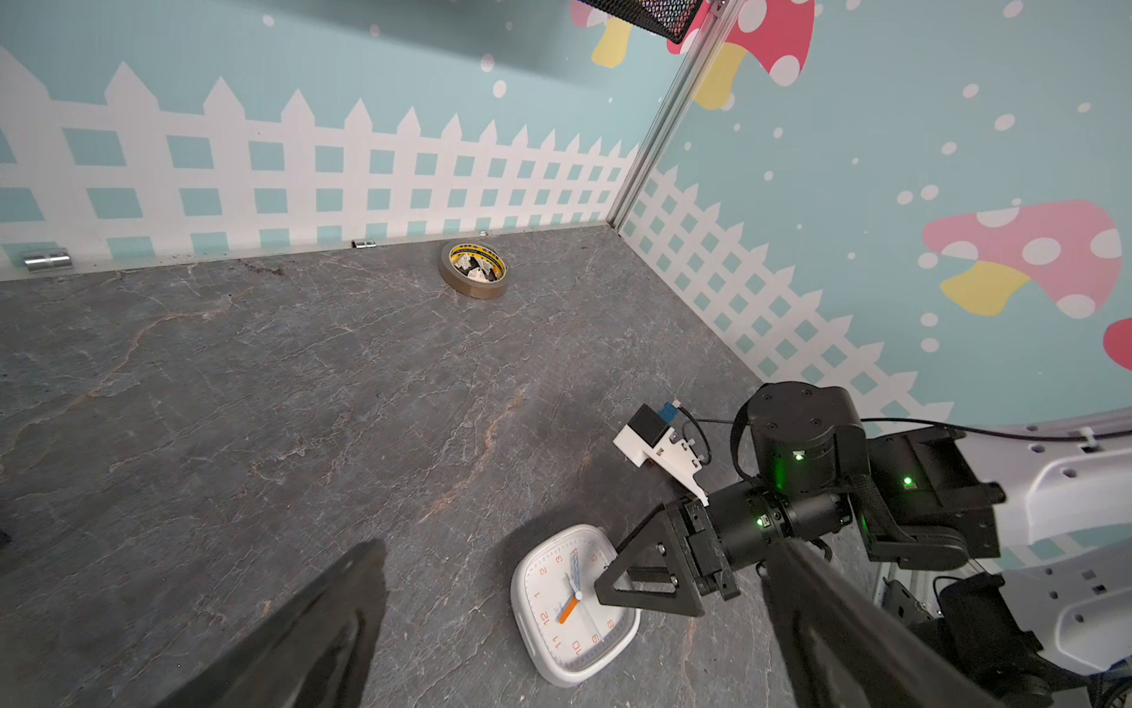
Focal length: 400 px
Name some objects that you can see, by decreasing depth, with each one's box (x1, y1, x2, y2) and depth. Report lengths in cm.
1. brown tape roll: [439, 241, 509, 299]; 55.6 cm
2. white square clock: [511, 524, 640, 687]; 30.7 cm

